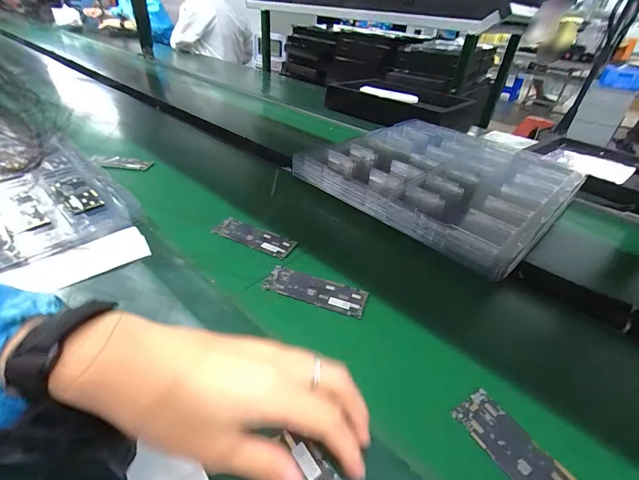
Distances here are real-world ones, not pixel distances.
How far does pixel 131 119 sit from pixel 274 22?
1151 mm

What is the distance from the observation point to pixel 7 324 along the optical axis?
19.5 cm

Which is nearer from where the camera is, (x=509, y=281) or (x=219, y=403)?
(x=219, y=403)

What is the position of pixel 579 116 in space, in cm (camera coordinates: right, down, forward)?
(169.3, -80.3, 210.0)

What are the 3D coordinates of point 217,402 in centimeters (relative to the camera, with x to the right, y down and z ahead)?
(-5.8, 9.2, 18.2)

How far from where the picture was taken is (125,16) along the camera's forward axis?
1.52 m

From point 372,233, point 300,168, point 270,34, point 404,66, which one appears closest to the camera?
point 372,233

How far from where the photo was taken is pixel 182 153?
2.851 feet

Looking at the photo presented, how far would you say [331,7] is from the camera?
1148mm

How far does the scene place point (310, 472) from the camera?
0.23 meters

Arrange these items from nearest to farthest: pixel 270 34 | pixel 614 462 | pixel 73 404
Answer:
pixel 73 404
pixel 614 462
pixel 270 34

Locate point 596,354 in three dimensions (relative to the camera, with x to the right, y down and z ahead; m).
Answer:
(0.325, 0.135, 0.378)

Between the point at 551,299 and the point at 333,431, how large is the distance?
36.0 centimetres

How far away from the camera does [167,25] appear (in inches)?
72.67

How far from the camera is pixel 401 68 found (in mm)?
1109

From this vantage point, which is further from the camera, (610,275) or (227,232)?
(610,275)

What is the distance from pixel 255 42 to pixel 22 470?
2334 mm

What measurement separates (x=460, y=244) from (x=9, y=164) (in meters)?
0.76

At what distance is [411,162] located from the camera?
645 millimetres

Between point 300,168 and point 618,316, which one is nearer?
point 618,316

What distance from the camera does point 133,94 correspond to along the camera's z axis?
1035 millimetres

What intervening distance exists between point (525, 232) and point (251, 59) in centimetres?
223.0

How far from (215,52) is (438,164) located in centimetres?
235.5
